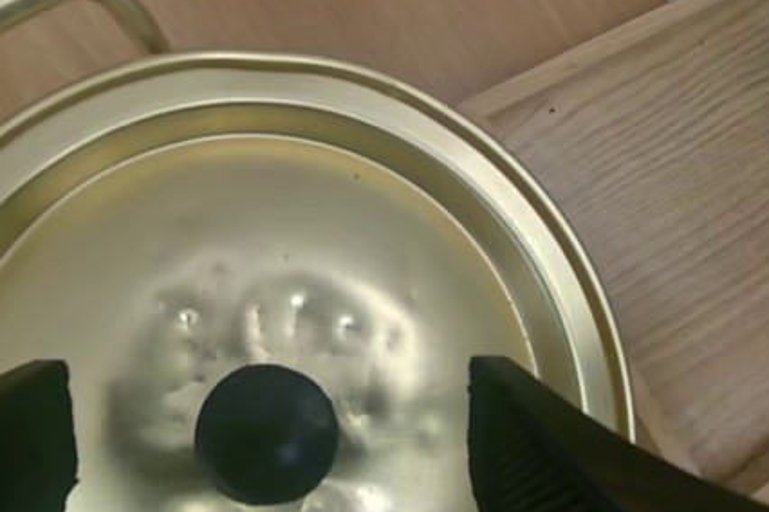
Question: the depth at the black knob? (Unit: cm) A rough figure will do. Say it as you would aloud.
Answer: twelve centimetres

